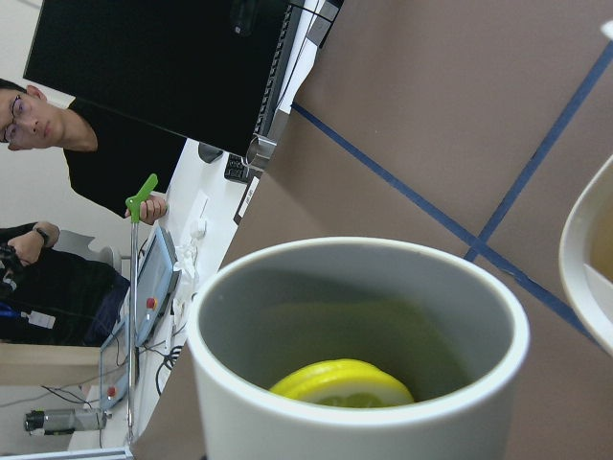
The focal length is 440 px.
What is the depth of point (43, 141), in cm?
135.0
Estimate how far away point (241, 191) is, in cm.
100.4
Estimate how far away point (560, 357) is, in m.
0.323
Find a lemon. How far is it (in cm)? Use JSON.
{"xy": [335, 382], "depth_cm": 12.1}
